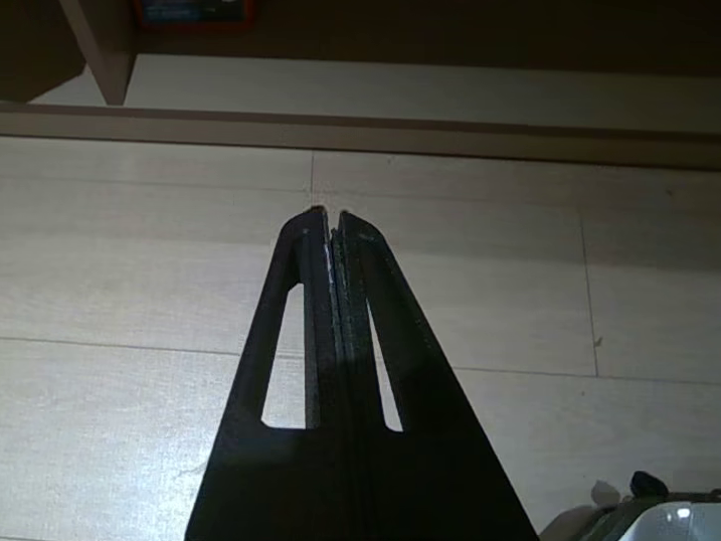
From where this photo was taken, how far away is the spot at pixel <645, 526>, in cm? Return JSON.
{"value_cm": 42.8}
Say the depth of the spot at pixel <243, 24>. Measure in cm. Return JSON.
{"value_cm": 72.9}
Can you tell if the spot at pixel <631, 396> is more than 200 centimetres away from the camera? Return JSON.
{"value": false}
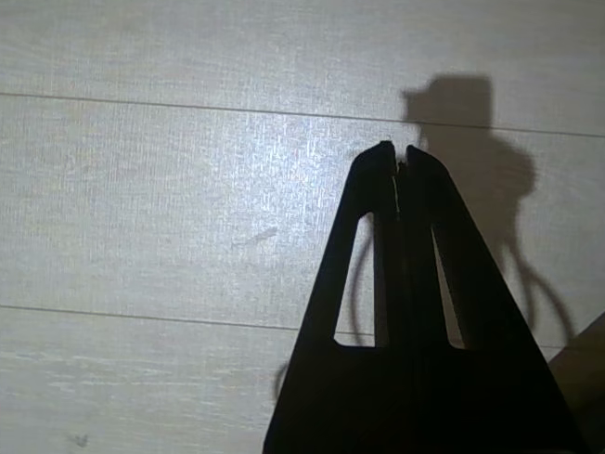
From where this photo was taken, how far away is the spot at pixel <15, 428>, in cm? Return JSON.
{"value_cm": 61.2}
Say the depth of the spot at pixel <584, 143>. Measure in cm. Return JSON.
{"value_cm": 52.7}
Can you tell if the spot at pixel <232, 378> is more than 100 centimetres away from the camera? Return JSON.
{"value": false}
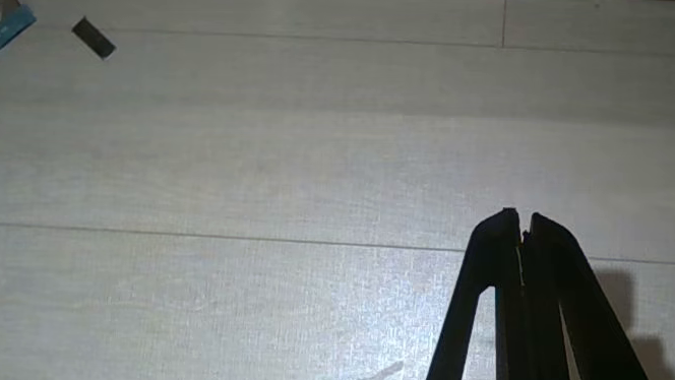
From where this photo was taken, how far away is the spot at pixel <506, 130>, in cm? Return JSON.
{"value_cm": 61.2}
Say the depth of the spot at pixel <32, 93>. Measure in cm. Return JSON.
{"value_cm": 71.9}
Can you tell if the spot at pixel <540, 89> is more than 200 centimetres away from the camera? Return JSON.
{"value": false}
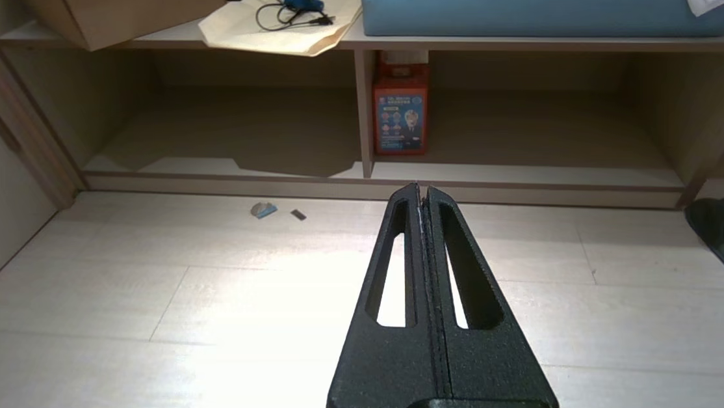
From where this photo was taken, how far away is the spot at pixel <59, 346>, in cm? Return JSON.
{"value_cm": 87.6}
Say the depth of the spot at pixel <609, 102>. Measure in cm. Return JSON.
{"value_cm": 129.1}
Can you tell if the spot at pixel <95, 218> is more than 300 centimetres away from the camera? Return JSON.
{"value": false}
